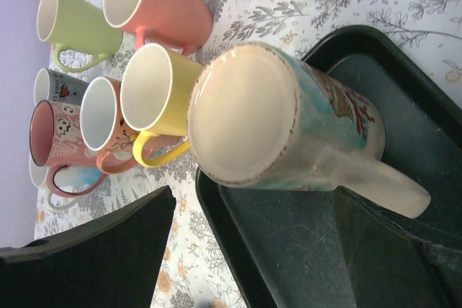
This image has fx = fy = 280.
### How far ahead along the tool axis is the pink mug at (172, 22) from the TCP, in centimeters?
Roughly 22.2 centimeters

### Is the black tray at (274, 226) positioned less than 33 centimeters from the arm's fingertips? Write 1 for yes and 0 for no.
1

### How big is the sideways gap from the hand to the pink mug at (172, 22), and which way, in centimeters?
Left: 8.8 centimeters

